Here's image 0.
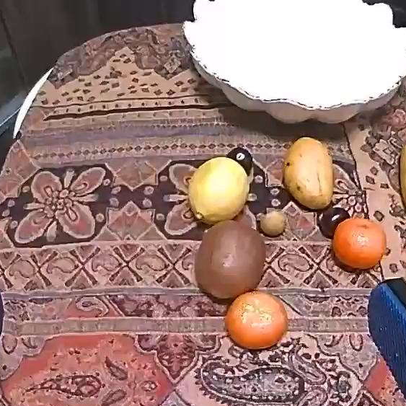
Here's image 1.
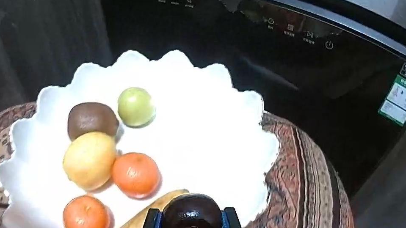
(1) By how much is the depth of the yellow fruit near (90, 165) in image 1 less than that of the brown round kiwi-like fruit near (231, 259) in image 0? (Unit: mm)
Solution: 94
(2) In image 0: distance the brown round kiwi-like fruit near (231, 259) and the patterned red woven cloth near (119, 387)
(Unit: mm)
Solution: 134
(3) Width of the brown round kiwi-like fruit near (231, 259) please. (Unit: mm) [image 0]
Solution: 55
